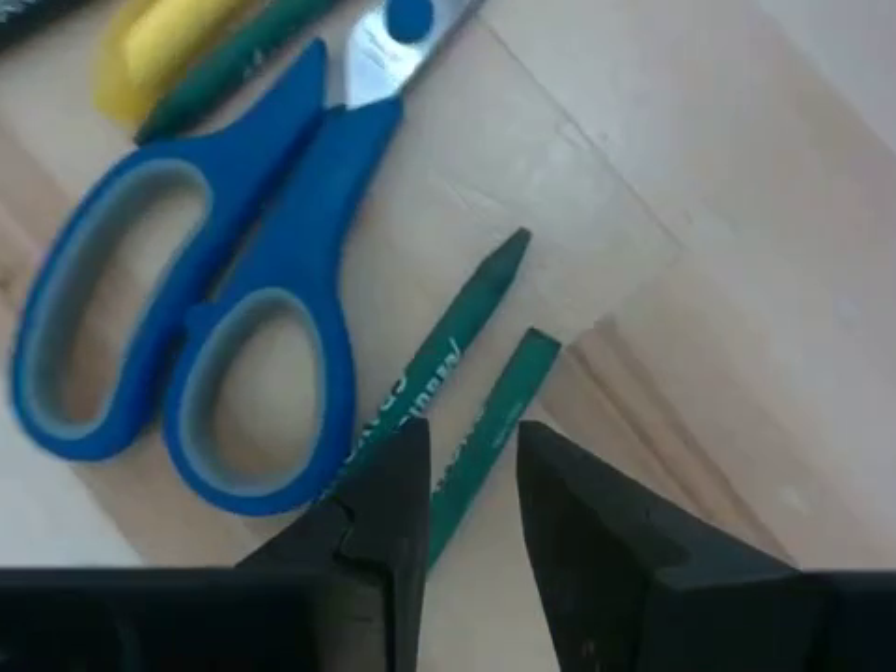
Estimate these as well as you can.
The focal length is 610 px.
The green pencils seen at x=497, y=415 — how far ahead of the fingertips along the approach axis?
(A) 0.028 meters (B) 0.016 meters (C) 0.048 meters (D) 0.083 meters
B

